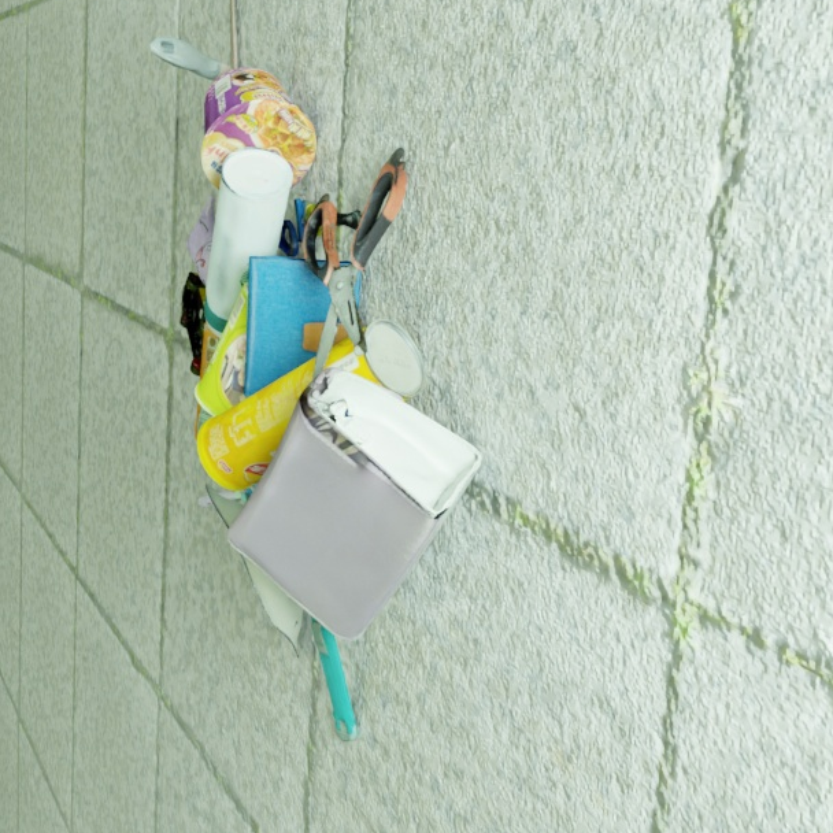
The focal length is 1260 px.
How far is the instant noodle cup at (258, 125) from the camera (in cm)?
123.2
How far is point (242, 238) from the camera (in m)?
1.199
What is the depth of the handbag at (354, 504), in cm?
99.9
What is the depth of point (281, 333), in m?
1.113
